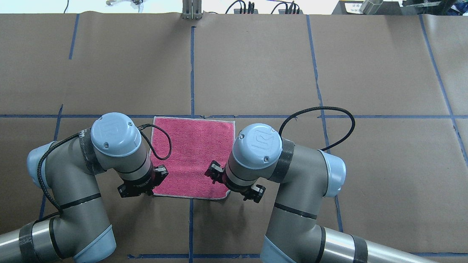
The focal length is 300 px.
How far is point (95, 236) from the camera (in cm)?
49.9
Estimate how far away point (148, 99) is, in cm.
92.3
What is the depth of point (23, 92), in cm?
92.9
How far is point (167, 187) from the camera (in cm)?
81.7
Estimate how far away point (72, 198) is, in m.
0.496
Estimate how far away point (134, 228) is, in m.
0.782
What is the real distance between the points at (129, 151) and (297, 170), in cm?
29.0
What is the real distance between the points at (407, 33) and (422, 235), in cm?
68.4
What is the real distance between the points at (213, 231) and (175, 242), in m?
0.101
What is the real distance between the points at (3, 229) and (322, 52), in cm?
108.4
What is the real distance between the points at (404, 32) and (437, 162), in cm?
47.3
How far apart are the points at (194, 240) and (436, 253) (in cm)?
62.8
